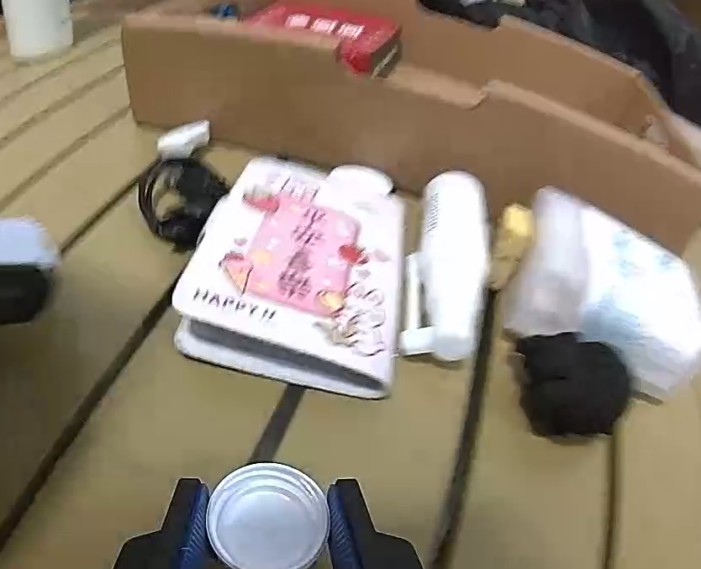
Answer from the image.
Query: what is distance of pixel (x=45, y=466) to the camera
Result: About 128 mm.
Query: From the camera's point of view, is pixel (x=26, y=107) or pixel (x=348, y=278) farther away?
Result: I'd go with pixel (x=26, y=107).
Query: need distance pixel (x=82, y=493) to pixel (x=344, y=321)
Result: About 96 mm apart.
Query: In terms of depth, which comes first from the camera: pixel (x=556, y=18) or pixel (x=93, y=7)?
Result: Pixel (x=93, y=7) sits closer.
